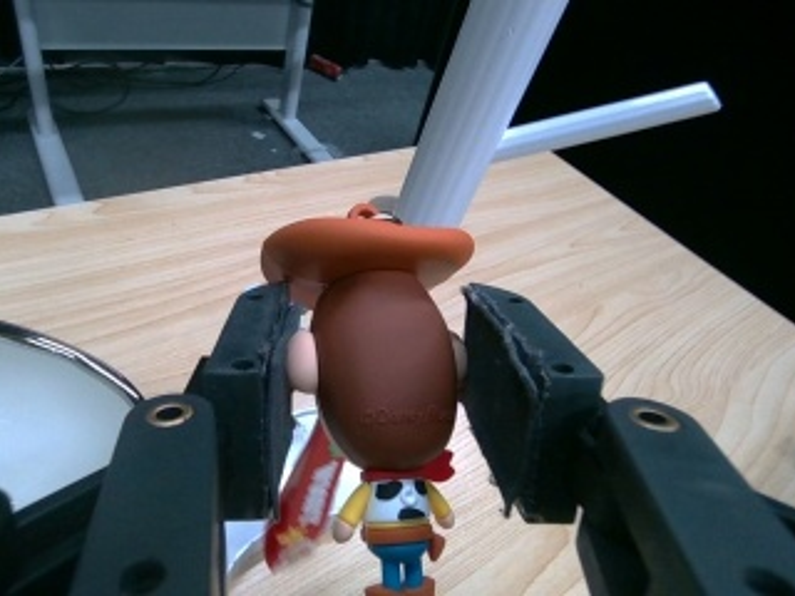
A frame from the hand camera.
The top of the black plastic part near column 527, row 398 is 19.1cm above the table.
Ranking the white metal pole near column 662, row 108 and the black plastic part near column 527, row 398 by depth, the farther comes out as the white metal pole.
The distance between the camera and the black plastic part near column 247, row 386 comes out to 8.9cm.
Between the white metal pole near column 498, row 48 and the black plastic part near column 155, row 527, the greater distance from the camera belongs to the white metal pole.
